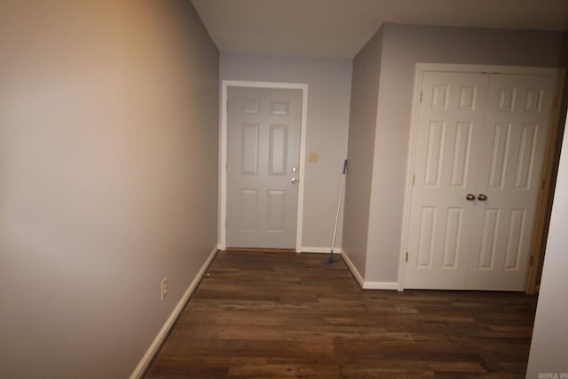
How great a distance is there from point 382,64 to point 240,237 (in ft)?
8.17

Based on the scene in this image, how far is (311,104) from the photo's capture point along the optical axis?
340 centimetres

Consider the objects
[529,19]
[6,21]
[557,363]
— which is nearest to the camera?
[6,21]

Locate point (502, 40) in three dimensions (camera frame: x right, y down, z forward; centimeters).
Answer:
(189, -129, 244)

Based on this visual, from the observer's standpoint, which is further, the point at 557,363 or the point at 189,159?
the point at 189,159

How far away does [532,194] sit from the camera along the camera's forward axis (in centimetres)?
259

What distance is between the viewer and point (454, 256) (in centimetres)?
266

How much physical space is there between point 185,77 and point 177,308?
5.66 ft

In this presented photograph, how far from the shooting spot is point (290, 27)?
256 centimetres

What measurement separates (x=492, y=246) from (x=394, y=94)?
1.70m

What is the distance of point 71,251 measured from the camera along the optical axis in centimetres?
100

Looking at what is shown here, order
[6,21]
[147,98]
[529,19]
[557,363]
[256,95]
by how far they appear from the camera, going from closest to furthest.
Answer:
[6,21] → [557,363] → [147,98] → [529,19] → [256,95]

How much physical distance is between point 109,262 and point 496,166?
3.04m

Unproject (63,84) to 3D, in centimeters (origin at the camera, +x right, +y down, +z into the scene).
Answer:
(-73, -35, 93)

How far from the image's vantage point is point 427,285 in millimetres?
2678

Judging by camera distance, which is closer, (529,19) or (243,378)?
(243,378)

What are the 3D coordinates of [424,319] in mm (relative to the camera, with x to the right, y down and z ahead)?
(1106, 1025, 2221)

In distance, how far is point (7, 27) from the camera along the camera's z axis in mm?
737

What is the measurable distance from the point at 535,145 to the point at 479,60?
0.91m

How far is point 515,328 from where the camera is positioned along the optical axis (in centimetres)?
214

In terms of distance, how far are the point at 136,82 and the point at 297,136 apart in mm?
2231

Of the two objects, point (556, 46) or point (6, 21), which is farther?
point (556, 46)

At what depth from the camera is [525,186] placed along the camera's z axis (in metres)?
2.59
